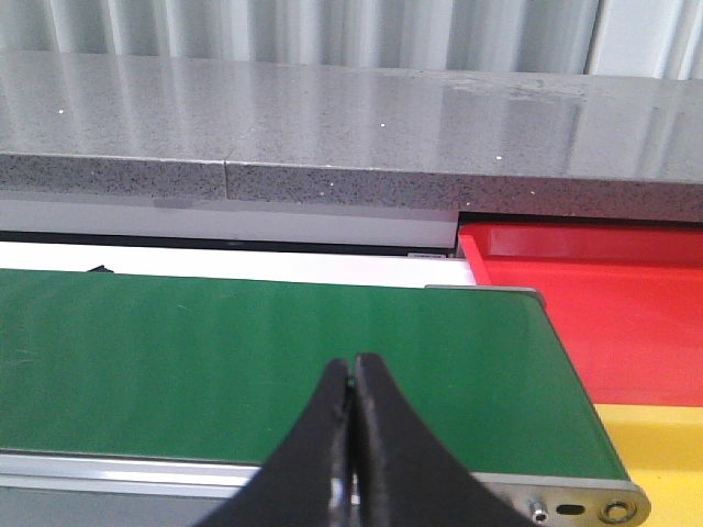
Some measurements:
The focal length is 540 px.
The TCP must translate sideways to align with the yellow tray seen at <657, 439>, by 17.4 centimeters right.
To face the yellow tray seen at <657, 439> head-on, the arm should shift in its camera frame down.
The distance from the camera to the yellow tray seen at <657, 439> is 31.4 centimeters.
